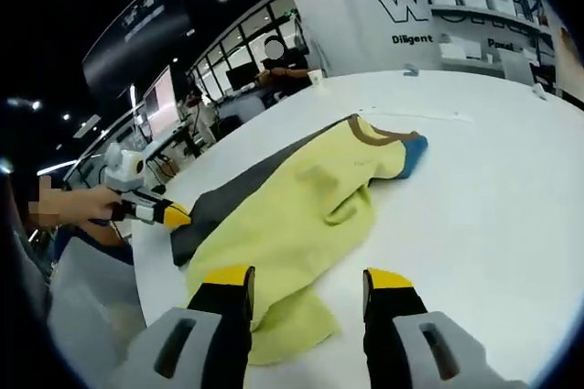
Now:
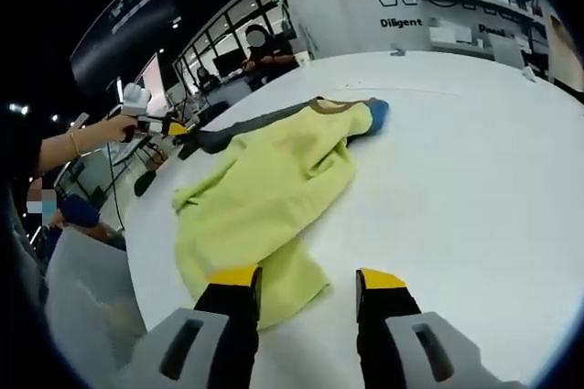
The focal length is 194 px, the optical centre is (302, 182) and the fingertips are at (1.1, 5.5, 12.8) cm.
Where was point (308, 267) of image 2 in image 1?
[319, 311]
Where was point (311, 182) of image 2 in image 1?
[329, 227]
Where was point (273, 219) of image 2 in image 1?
[286, 261]
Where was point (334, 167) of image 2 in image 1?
[354, 214]
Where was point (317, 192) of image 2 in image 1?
[334, 238]
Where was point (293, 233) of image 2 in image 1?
[307, 281]
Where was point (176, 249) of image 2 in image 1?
[187, 277]
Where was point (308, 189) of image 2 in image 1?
[325, 232]
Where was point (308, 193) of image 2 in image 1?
[325, 238]
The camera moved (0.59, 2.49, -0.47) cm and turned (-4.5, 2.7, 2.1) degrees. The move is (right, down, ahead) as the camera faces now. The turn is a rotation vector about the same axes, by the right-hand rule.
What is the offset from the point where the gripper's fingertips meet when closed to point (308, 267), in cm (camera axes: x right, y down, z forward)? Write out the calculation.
Match in image 1: (319, 311)
Lens distortion: too large to triangulate
Depth by eye ≈ 14.2 cm
Right of the camera ≈ 0.5 cm
Down from the camera ≈ 6.7 cm
Offset = (right, down, depth) - fingertips = (0.5, 6.7, 14.2) - (1.1, 5.5, 12.8) = (-0.6, 1.2, 1.4) cm
Would closing now pinch that exact spot? maybe
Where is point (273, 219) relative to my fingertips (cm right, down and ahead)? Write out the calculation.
Match in image 1: (286, 261)
Lens distortion: too large to triangulate
Depth by eye ≈ 17.2 cm
Right of the camera = (x - centre x) × depth / focal length = (273 - 302) × 17.2 / 194 = -2.6 cm
Down from the camera = (y - centre y) × depth / focal length = (219 - 182) × 17.2 / 194 = 3.3 cm
Offset = (right, down, depth) - fingertips = (-2.6, 3.3, 17.2) - (1.1, 5.5, 12.8) = (-3.7, -2.2, 4.4) cm
Would closing now pinch that exact spot? no
